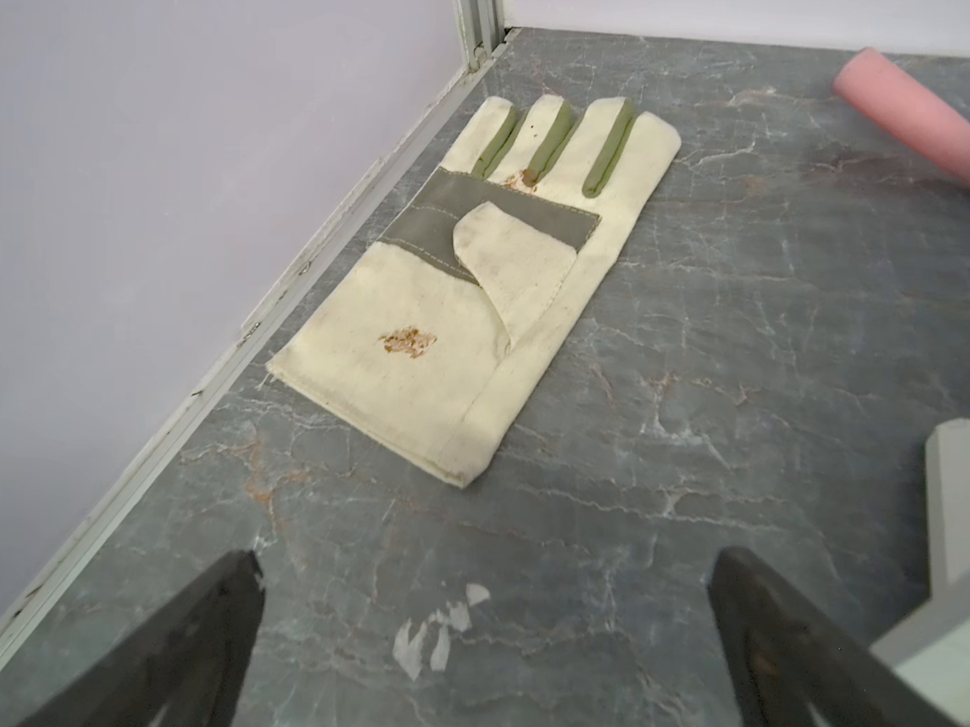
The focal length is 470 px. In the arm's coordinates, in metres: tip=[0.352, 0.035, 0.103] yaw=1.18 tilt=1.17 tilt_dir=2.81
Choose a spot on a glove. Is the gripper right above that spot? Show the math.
Glove: pixel (472, 305)
Where the gripper would land: (510, 643)
Gap right in the picture ≈ -0.012 m
Gap up in the picture ≈ 0.142 m
Picture right, in the arm's axes = (cos(yaw), sin(yaw)) = (cos(1.18), sin(1.18)) = (0.381, 0.925)
Picture up, in the arm's axes = (-sin(yaw), cos(yaw)) = (-0.925, 0.381)
Move = gap right * picture right + gap up * picture up = -0.012 * (0.381, 0.925) + 0.142 * (-0.925, 0.381) = (-0.136, 0.043) m
Target = tip + move = (0.352, 0.035) + (-0.136, 0.043) = (0.216, 0.078) m
Length of the move = sqrt((-0.136)^2 + 0.043^2) = 0.143 m
Lined up (within 0.02 m)? 0.143 >= 0.02, so no
